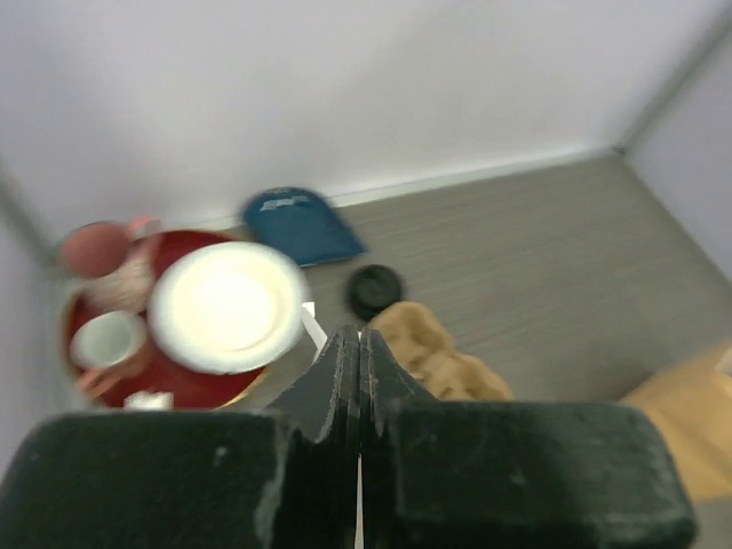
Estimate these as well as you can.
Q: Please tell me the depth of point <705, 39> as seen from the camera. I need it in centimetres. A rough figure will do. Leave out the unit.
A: 85
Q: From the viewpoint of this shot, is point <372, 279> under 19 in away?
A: no
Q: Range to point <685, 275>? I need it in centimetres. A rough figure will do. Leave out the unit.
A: 85
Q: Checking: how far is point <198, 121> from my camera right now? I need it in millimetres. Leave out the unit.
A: 614
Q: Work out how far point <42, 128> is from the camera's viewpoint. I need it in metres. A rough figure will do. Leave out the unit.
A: 0.54
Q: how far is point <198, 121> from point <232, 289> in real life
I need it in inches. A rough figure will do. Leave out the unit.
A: 10
